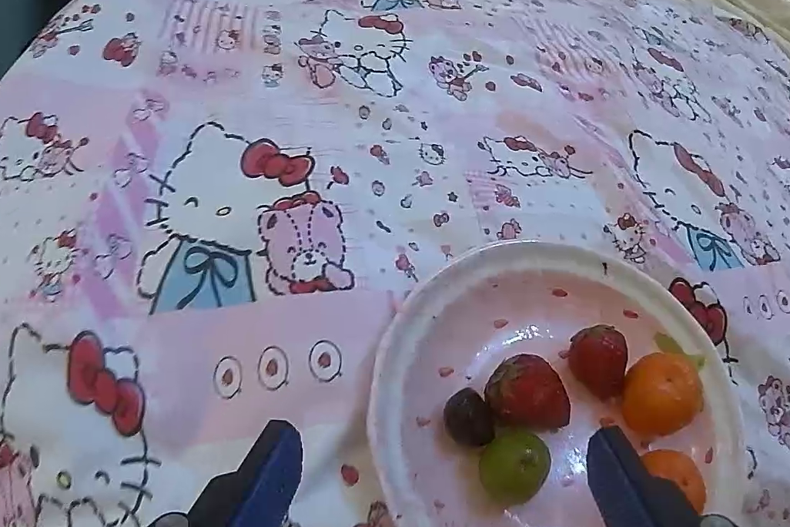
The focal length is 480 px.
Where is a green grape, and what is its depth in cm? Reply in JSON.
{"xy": [515, 464], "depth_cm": 18.6}
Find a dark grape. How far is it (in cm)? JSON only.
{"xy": [469, 418], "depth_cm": 20.2}
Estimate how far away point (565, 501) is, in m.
0.206
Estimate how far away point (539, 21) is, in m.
0.431
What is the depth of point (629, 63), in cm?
42.0
